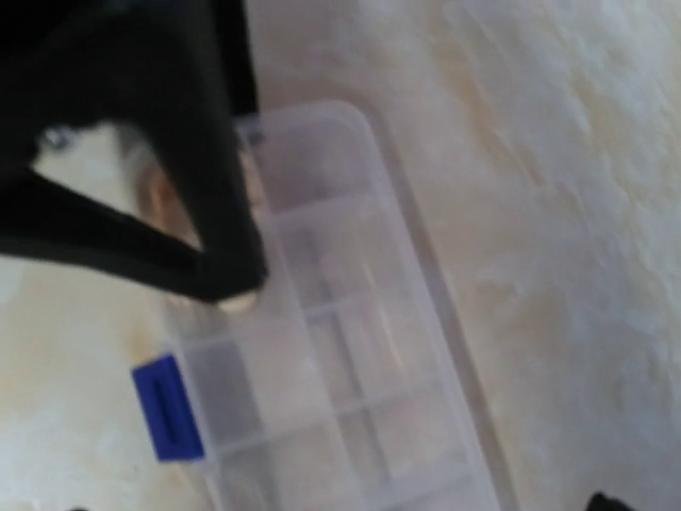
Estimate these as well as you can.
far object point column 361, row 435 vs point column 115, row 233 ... point column 361, row 435
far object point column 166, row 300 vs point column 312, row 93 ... point column 312, row 93
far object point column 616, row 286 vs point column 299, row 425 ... point column 616, row 286
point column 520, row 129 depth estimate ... 18.1 centimetres
